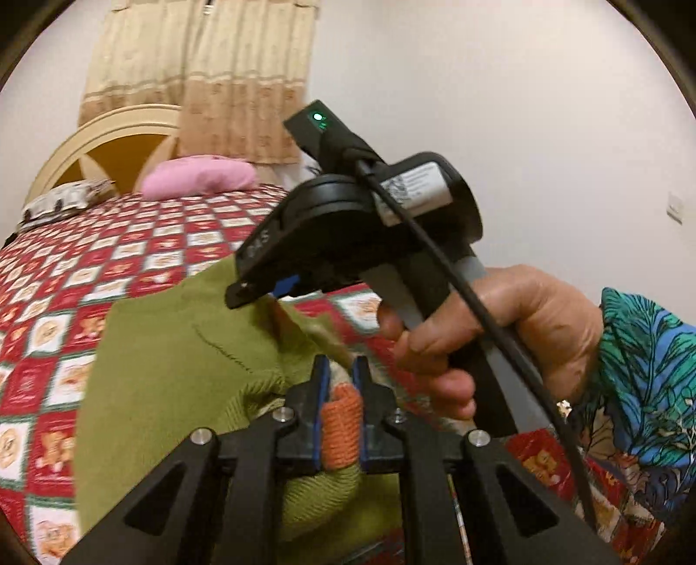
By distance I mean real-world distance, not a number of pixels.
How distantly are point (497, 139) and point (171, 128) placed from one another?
163.8 centimetres

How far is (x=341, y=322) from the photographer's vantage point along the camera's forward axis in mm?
316

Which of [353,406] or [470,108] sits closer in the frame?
[353,406]

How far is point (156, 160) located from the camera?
1085 mm

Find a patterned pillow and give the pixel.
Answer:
(60, 200)

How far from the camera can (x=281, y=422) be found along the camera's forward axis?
7.5cm

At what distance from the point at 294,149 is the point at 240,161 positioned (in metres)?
0.559

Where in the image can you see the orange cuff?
[341, 426]

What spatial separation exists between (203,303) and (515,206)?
1.118m

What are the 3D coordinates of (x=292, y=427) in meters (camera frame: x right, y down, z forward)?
(-0.015, 0.040, 0.076)

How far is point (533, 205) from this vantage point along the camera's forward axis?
795mm

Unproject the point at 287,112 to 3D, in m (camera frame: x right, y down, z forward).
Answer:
(-0.320, -1.154, 1.345)

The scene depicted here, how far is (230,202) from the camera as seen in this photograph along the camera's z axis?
84.3 cm

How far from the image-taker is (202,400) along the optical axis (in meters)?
0.140

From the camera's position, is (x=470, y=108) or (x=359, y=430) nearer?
(x=359, y=430)

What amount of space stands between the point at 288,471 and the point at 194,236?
0.593 metres

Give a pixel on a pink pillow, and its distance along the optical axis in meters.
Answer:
[197,178], 0.907 meters

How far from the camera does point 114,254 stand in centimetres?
41.2

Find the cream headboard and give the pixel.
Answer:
(99, 139)

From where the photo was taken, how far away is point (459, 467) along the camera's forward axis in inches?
2.53

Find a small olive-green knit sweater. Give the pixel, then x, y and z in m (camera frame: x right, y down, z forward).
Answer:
(173, 361), at (-0.116, 0.043, 0.158)

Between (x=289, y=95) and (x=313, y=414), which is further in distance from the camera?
(x=289, y=95)
